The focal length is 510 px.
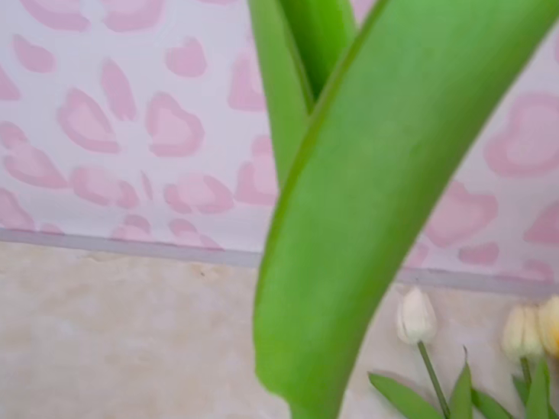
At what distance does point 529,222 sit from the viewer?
458 millimetres

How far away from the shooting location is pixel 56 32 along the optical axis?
46.5 centimetres

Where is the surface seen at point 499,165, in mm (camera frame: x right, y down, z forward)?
(186, -31, 434)

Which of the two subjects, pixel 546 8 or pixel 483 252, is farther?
pixel 483 252

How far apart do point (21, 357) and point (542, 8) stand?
509mm

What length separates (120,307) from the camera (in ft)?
1.636

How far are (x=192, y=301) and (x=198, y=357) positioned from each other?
63mm

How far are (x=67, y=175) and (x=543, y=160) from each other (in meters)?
0.460

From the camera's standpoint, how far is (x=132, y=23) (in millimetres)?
443

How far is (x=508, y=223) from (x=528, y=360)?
0.125 meters

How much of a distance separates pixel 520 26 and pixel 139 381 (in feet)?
1.426

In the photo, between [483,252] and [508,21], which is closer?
[508,21]

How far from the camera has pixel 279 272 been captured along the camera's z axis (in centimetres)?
7.1

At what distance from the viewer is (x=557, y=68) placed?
0.381 meters

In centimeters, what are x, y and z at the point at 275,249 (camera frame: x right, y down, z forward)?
(0.0, 0.6, 7.0)

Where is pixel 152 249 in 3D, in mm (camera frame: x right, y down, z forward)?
(-138, 44, 563)

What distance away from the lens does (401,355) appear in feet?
1.395

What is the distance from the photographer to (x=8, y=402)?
1.408 feet

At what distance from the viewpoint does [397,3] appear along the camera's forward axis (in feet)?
0.187

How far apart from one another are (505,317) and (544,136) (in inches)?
5.77
